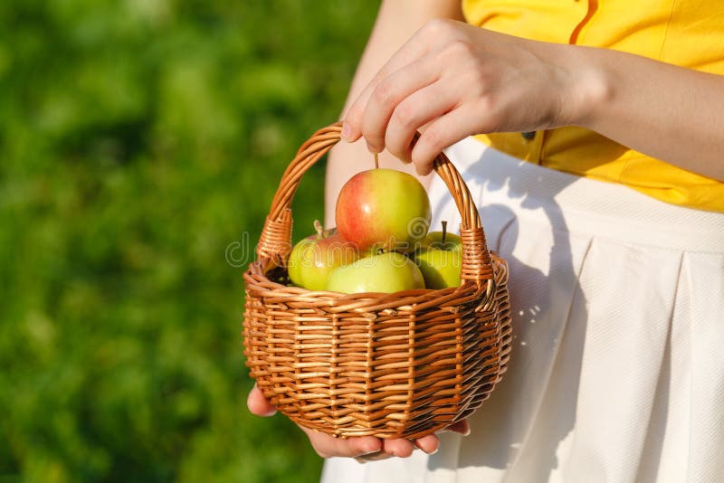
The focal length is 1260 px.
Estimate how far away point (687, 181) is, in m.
0.933
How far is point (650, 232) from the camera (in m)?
0.947
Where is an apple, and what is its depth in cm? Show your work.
Location: (376, 275)
Endpoints: (327, 279), (419, 270)
Apparent size = √((419 − 327)² + (279 − 270)²) = 92 px
Actual size ≈ 6.7 cm
Depth = focal length × actual size ÷ apparent size = 1260 × 6.7 ÷ 92 = 91.8 cm
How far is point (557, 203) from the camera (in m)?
0.974
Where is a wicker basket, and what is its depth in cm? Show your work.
Location: (374, 332)
Endpoints: (246, 305), (507, 359)
Apparent size = √((507 − 246)² + (359 − 305)²) = 267 px
Actual size ≈ 18.7 cm
Depth = focal length × actual size ÷ apparent size = 1260 × 18.7 ÷ 267 = 88.2 cm
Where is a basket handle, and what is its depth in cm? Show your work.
Location: (318, 149)
Endpoints: (274, 194), (482, 229)
Apparent size = √((482 − 274)² + (229 − 194)²) = 211 px
Actual size ≈ 15.8 cm
Depth = focal length × actual size ÷ apparent size = 1260 × 15.8 ÷ 211 = 94.4 cm
